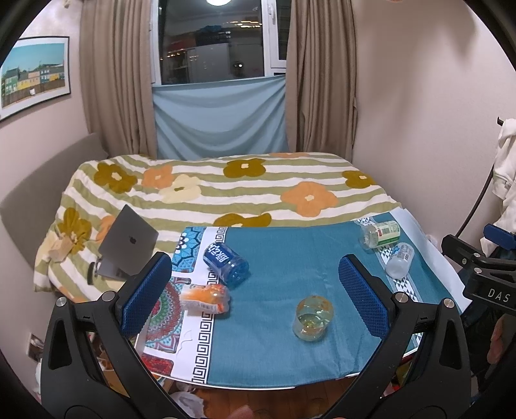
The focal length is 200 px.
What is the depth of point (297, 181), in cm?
105.9
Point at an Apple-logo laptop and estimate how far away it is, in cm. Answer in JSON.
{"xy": [127, 243], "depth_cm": 60.6}
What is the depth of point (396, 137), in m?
0.927
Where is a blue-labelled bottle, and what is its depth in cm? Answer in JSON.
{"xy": [226, 259], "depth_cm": 37.1}
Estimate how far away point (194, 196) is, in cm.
98.1
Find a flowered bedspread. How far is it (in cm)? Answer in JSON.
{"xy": [226, 190], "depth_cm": 101.7}
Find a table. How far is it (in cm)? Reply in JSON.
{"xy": [277, 258], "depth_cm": 44.2}
